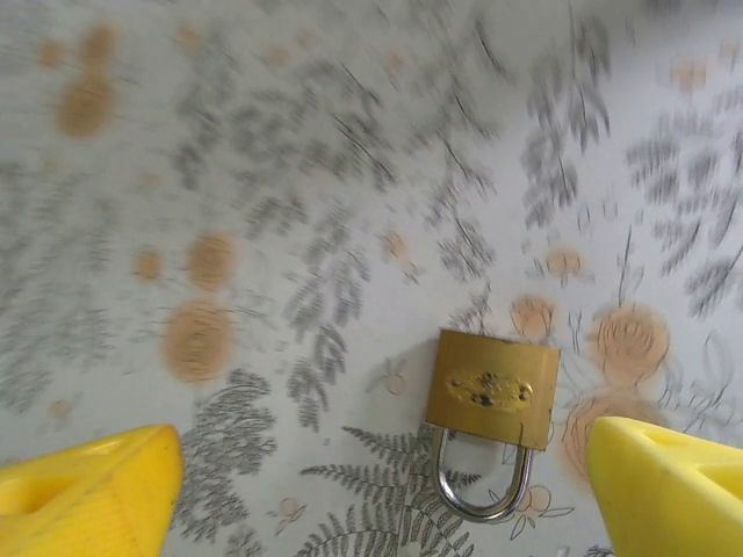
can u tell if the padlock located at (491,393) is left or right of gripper right
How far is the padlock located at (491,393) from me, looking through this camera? 0.174 meters
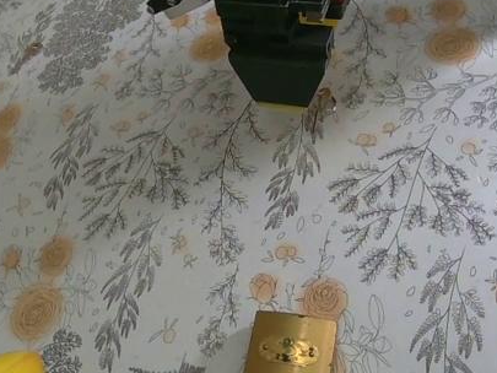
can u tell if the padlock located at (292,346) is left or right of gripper right
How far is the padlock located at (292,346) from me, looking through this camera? 0.259 meters
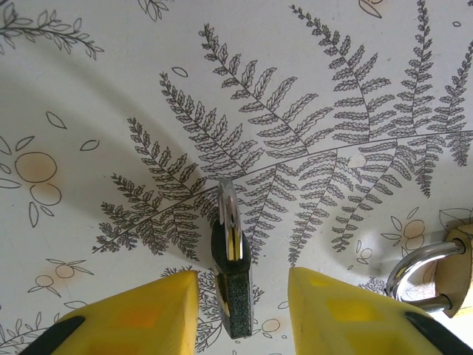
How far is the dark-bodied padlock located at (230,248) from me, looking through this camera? 0.100 meters
